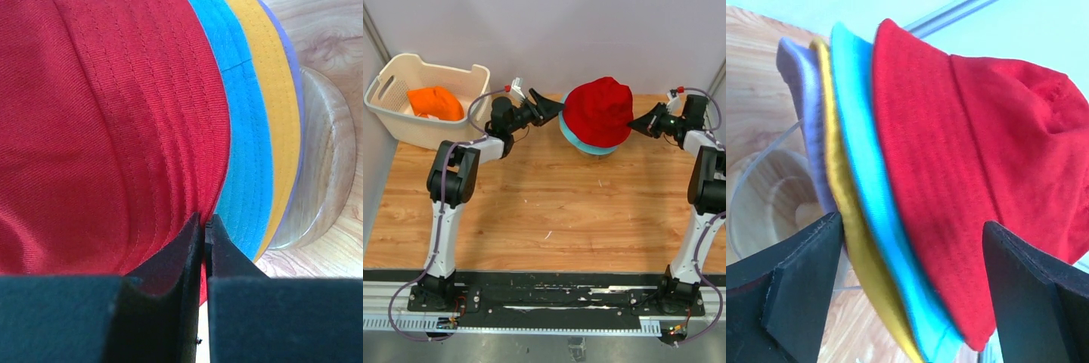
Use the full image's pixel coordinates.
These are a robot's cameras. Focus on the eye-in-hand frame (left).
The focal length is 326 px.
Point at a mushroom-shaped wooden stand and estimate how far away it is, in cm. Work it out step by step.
Location: (322, 158)
Endpoints: (305, 245), (335, 85)
Span in pixels = sqrt((335 - 305)**2 + (245 - 85)**2) = 163 px
Physical span ~ 12.1 cm
Depth = focal length * physical span / span in pixels = 326 * 12.1 / 163 = 24.2 cm
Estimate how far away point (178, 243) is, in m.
0.104
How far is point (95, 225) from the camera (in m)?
0.141
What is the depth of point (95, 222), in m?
0.141
